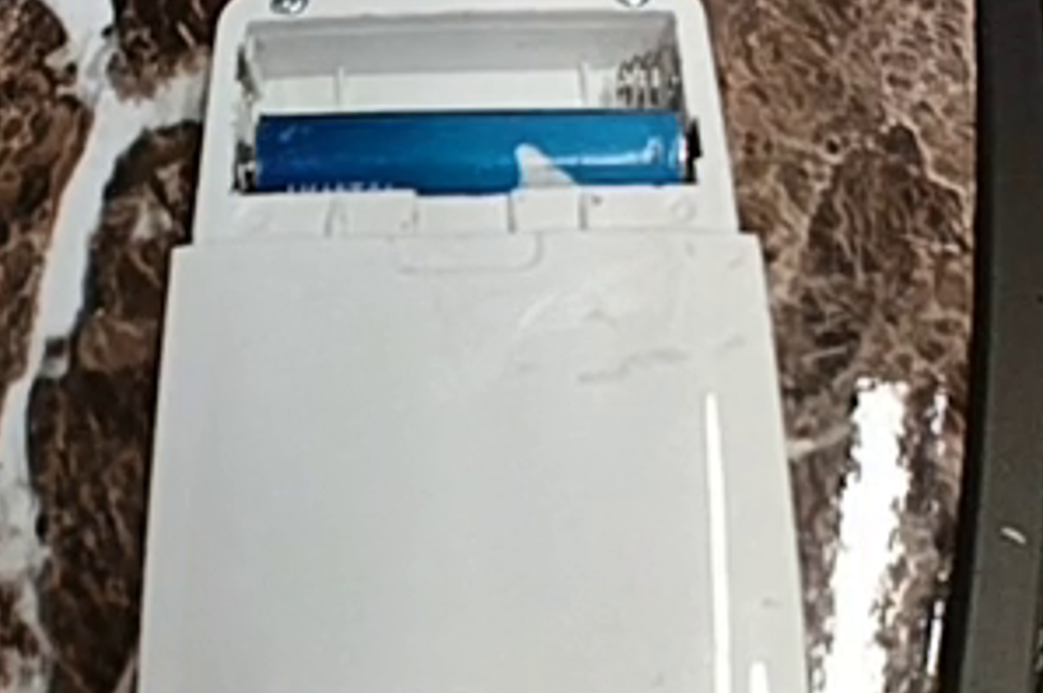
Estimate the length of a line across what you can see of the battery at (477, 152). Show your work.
True span ≈ 4.2 cm
Endpoints: (253, 156), (683, 149)
Span in the image = √((683 − 253)² + (156 − 149)²) = 430 px
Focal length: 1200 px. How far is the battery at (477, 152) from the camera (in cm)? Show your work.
Distance = focal length × true span / span in the image = 1200 × 4.2 / 430 = 11.7 cm
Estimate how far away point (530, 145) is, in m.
0.12
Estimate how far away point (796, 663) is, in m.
0.09
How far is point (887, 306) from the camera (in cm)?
12.3
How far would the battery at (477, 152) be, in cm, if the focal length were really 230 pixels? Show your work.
Distance = focal length × true span / span in the image = 230 × 4.2 / 430 = 2.2 cm
